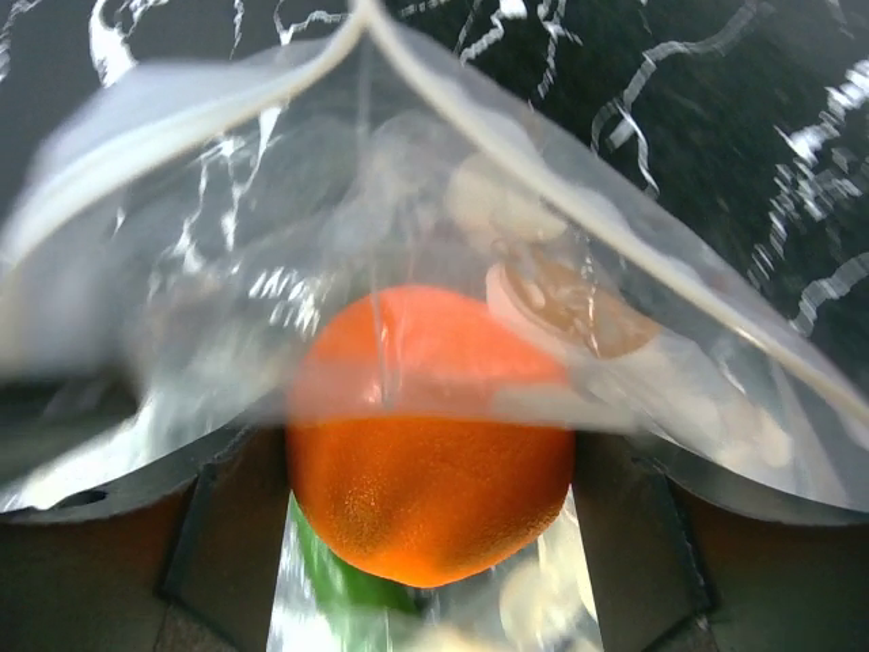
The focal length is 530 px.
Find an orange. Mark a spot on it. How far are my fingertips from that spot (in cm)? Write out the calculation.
Where the fingertips would meet: at (433, 401), depth ≈ 14.9 cm
Orange: at (421, 499), depth ≈ 11.0 cm
Ahead = object depth - fingertip depth = 11.0 - 14.9 = -3.9 cm
Right of the fingertips ≈ -0.2 cm
Down from the fingertips ≈ 1.5 cm
Total distance = sqrt(ahead^2 + right^2 + down^2) = sqrt((-3.9)^2 + (-0.2)^2 + 1.5^2) = 4.2 cm
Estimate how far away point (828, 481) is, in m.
0.173
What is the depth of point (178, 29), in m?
0.182
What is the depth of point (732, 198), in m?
0.163
